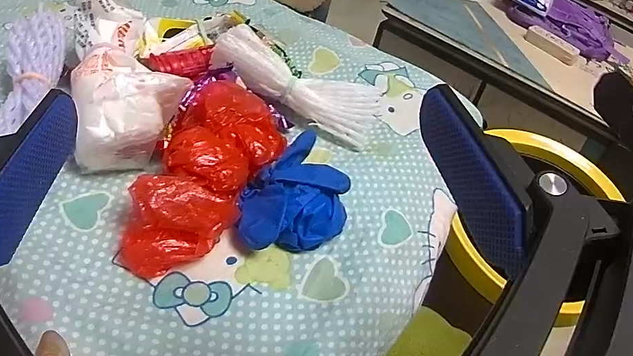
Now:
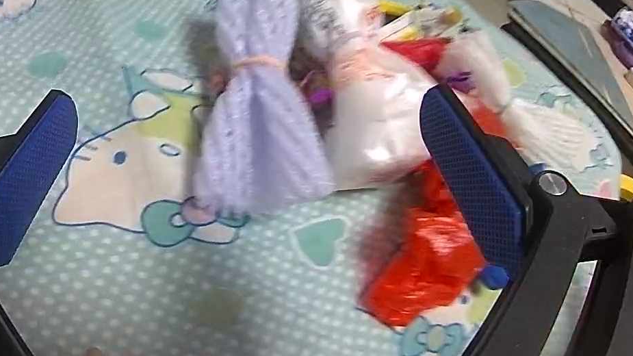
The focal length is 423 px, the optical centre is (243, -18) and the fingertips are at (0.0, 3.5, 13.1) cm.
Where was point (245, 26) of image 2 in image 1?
[21, 54]
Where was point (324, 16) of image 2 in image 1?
[82, 37]
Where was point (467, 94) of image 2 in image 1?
[227, 81]
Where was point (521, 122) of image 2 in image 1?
[306, 98]
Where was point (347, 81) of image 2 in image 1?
[76, 78]
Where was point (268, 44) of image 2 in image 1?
[34, 63]
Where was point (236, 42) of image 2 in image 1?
[16, 67]
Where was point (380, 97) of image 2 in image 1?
[93, 85]
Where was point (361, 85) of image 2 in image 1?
[82, 78]
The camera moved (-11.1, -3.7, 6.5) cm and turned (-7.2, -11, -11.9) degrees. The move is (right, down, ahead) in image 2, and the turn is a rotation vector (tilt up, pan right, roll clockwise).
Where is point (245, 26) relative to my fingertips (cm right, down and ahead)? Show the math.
Same point in image 1: (21, 54)
Lens distortion: too large to triangulate
Estimated depth ≈ 23.9 cm
Right of the camera = (x - centre x) * depth / focal length = (245 - 243) * 23.9 / 423 = 0.1 cm
Down from the camera = (y - centre y) * depth / focal length = (26 - (-18)) * 23.9 / 423 = 2.5 cm
From the fingertips = (right, down, depth) - fingertips = (0.1, 2.5, 23.9) - (0.0, 3.5, 13.1) = (0.1, -1.0, 10.8) cm
Between the fingers? no
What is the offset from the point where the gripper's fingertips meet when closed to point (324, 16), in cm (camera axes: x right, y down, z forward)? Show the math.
Same point in image 1: (82, 37)
Lens distortion: too large to triangulate
Estimated depth ≈ 25.0 cm
Right of the camera = (x - centre x) * depth / focal length = (324 - 243) * 25.0 / 423 = 4.8 cm
Down from the camera = (y - centre y) * depth / focal length = (16 - (-18)) * 25.0 / 423 = 2.0 cm
From the fingertips = (right, down, depth) - fingertips = (4.8, 2.0, 25.0) - (0.0, 3.5, 13.1) = (4.8, -1.5, 11.9) cm
Between the fingers? no
